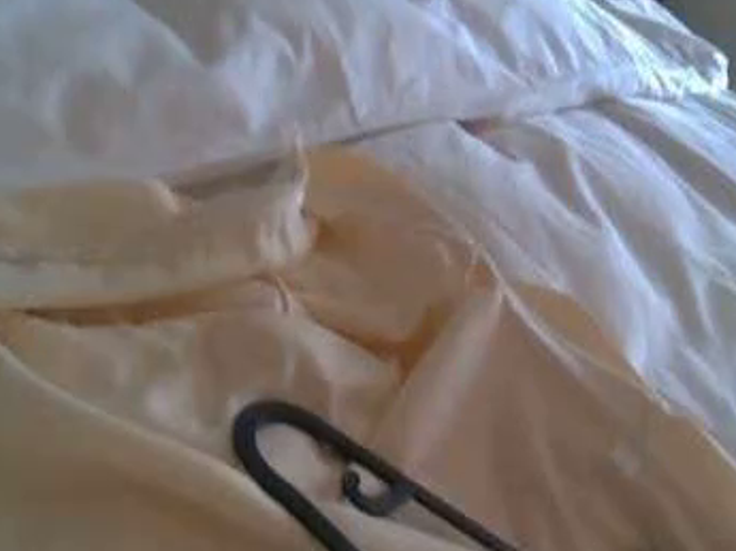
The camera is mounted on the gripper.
what depth is point (11, 88) at
Report lengths in centimeters.

about 40.7 cm

Is point (726, 137) less than 60 cm out from the lens? Return a boolean.

false

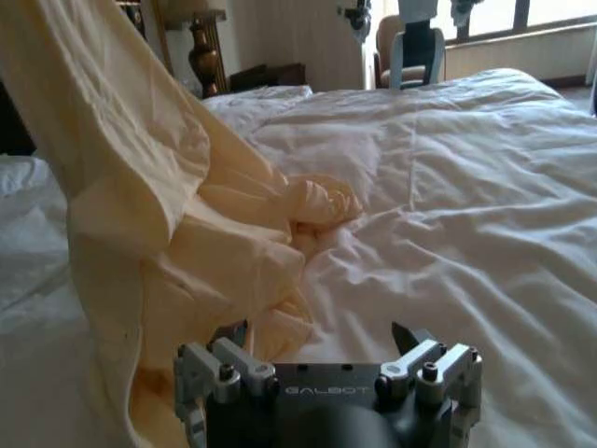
what depth is point (465, 338) at
Report lengths in centimeters.

about 29.3 cm

Is point (560, 159) less than 100 cm out from the lens? Return a boolean.

true

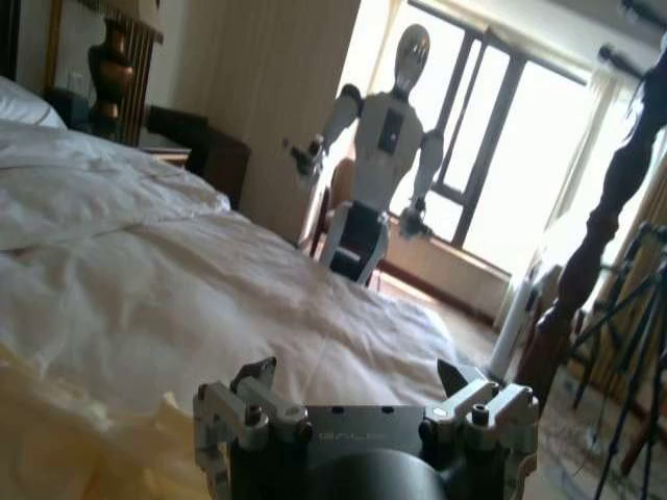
what depth is point (282, 72) at
Report lengths in centimeters.

about 311.0 cm

Is point (410, 340) less than 200 cm out from the lens? Return a boolean.

true

